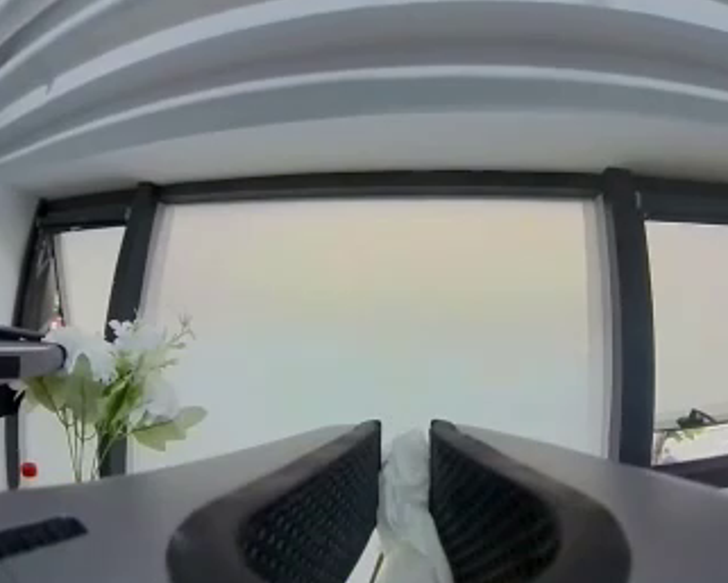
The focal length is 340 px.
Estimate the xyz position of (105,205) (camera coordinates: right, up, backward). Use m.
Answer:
(-1.079, 0.326, -1.248)

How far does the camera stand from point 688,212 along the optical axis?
71.7cm

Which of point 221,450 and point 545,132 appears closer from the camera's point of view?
point 545,132

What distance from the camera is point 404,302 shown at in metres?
0.972

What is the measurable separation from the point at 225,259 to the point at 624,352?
1236 millimetres

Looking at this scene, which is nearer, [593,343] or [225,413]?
[593,343]

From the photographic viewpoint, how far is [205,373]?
3.653 ft

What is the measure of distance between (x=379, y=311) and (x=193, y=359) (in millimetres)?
663

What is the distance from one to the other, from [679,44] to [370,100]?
78.6 cm

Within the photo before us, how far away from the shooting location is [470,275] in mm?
934

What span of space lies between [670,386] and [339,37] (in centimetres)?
139.2

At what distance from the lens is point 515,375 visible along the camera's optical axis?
867 millimetres

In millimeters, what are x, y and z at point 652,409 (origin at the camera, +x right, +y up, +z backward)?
(717, -324, -682)

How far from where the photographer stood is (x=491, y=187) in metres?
0.892

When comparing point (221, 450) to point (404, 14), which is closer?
point (404, 14)

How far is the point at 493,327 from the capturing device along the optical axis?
0.900 metres

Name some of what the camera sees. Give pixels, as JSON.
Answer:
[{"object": "white bloom", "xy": [411, 554]}]

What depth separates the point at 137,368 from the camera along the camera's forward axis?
28.7 centimetres
